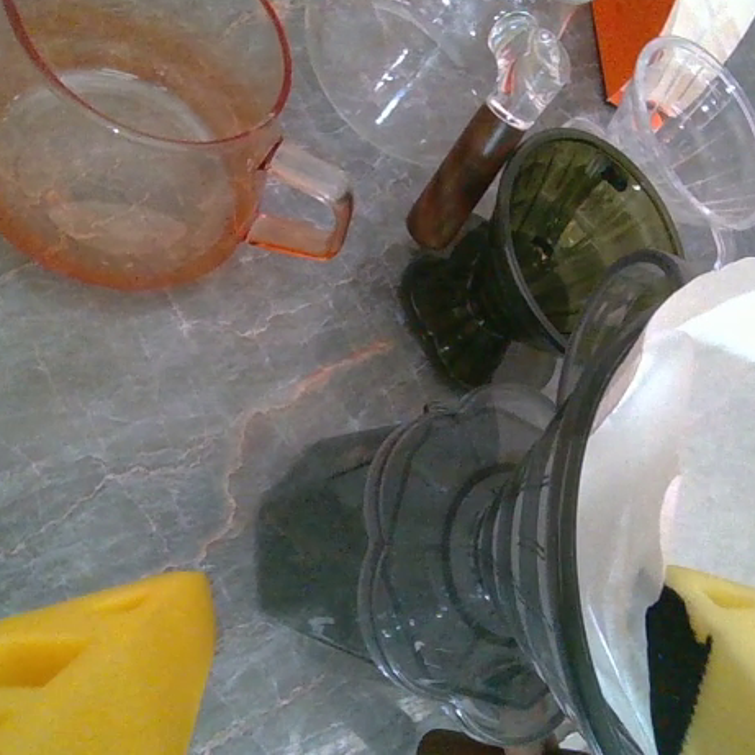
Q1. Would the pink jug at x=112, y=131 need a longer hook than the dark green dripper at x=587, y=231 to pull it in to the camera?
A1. no

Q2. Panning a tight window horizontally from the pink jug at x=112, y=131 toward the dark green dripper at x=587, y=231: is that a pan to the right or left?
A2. right

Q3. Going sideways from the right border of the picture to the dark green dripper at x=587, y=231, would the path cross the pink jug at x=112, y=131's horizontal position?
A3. no

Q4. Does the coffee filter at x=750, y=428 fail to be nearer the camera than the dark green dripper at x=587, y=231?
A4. no

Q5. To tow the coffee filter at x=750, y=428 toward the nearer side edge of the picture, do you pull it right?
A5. yes

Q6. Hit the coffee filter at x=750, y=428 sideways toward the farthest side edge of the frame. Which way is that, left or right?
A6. left

